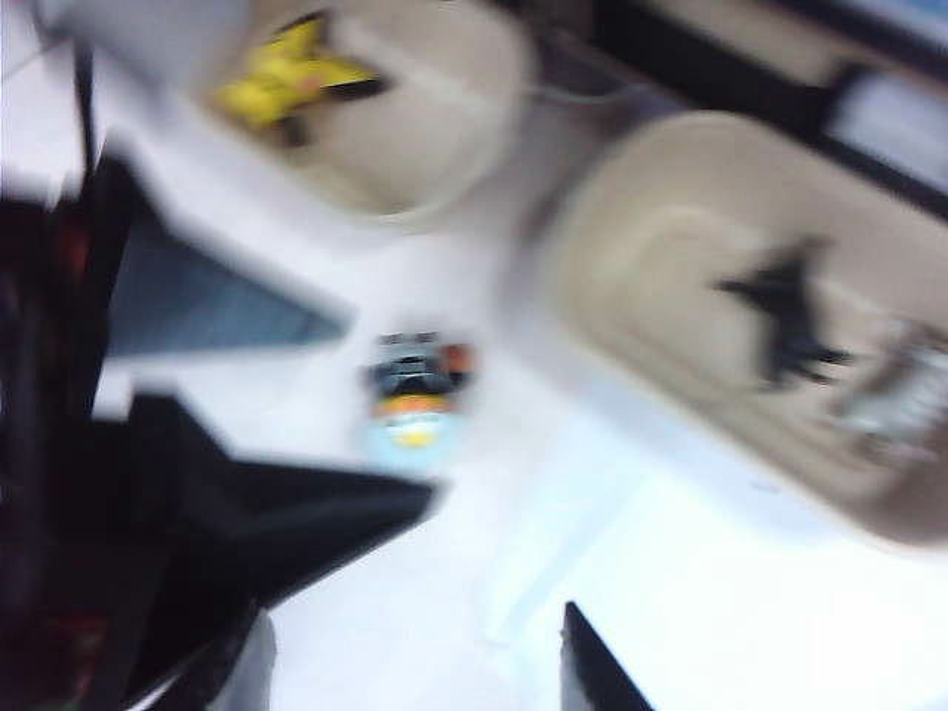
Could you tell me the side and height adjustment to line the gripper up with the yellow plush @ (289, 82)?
The move is 9.7 centimetres to the left and 1.9 centimetres up.
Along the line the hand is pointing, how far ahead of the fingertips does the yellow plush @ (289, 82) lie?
Around 30.5 centimetres forward.
